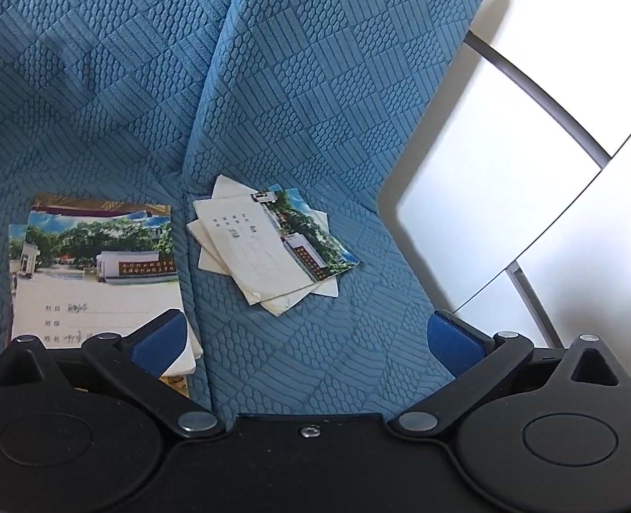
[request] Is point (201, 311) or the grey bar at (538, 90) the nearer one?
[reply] Point (201, 311)
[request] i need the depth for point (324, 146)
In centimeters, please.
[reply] 57.0 centimeters
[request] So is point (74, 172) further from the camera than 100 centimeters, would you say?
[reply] No
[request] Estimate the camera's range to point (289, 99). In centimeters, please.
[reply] 48.1 centimeters
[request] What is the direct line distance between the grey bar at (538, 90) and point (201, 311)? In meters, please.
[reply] 0.585 meters
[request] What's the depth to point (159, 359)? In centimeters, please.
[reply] 11.0 centimeters
